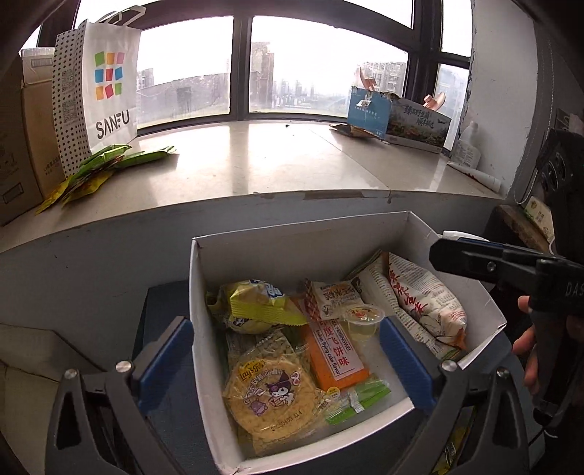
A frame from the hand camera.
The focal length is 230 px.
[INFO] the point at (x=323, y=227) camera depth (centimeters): 25.2
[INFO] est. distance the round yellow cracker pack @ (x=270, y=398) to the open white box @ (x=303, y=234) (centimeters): 17.2
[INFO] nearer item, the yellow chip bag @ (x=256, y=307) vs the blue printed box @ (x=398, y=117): yellow chip bag
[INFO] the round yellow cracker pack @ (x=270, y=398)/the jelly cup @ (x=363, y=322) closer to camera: round yellow cracker pack
